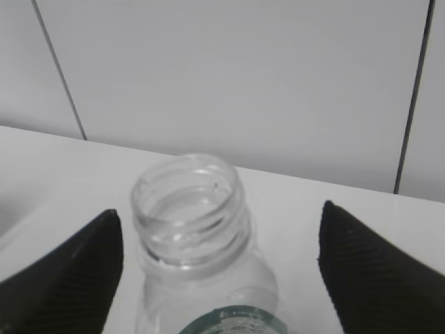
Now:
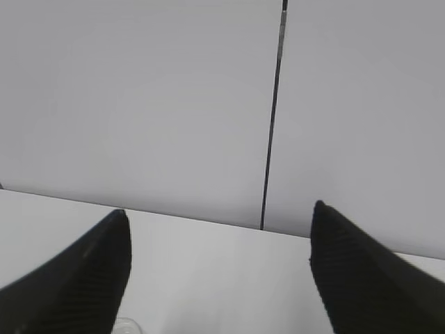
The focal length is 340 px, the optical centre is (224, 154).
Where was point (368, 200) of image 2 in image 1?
out of view
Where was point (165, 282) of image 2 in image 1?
[259, 243]
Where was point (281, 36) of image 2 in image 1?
out of view
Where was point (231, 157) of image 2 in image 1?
[358, 78]
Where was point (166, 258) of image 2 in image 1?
[260, 216]
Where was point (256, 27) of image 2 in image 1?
out of view
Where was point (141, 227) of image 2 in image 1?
[229, 182]
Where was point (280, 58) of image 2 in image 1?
out of view
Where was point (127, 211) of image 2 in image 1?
[213, 165]
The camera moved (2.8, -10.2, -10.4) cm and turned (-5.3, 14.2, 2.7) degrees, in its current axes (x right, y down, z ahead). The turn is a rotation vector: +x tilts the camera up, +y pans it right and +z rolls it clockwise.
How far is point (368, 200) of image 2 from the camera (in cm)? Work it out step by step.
In image 1: out of view, so can't triangulate
Estimated depth ≈ 41.8 cm
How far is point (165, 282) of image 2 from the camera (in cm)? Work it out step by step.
In image 1: (259, 243)
Lens distortion: small
Corrected for the turn = (259, 243) rotated by (5.3, -14.2, -2.7) degrees = (178, 211)
Disparity in y = 211 − 282 = -71 px
Pixels from centre = 211 − 154 = 57 px
Depth = (focal length × move down − pixels from centre × move ahead) / disparity = (340 × (-10.2) − 57 × (-10.4)) / (-71) = (-3468 − (-592.8)) / (-71) = -2875.2 / (-71) = 40.5 cm
